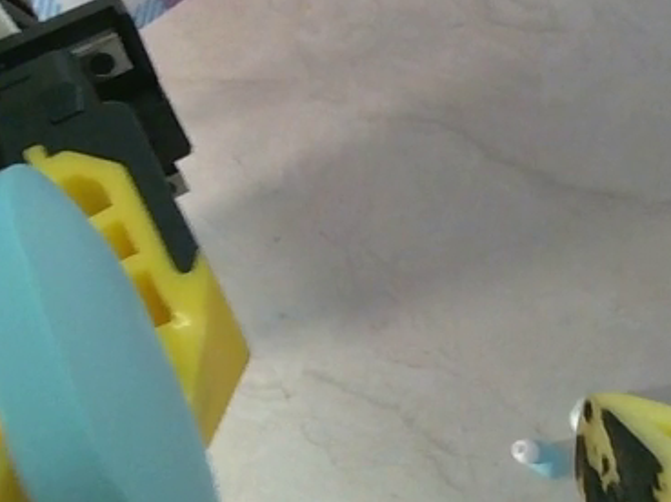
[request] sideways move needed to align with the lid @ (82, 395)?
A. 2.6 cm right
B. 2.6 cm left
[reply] B. 2.6 cm left
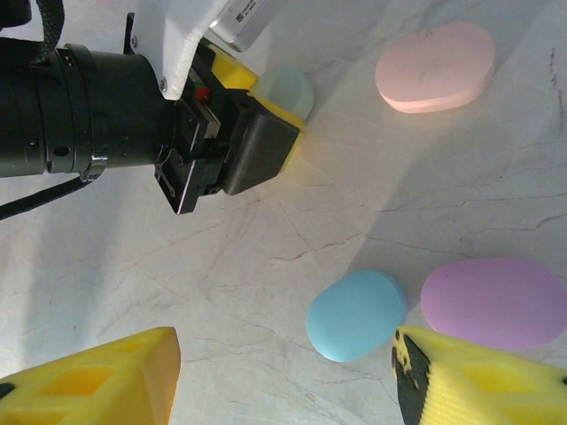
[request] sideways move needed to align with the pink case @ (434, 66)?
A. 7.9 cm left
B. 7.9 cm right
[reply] B. 7.9 cm right
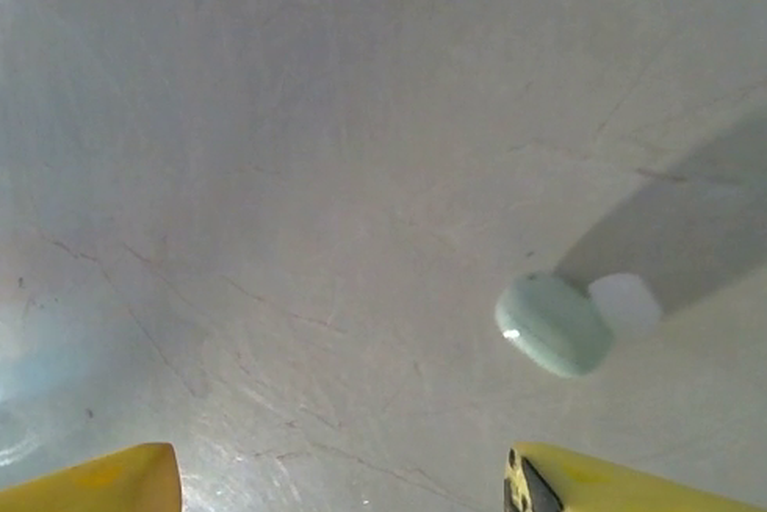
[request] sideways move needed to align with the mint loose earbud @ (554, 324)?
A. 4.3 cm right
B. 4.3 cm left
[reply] A. 4.3 cm right
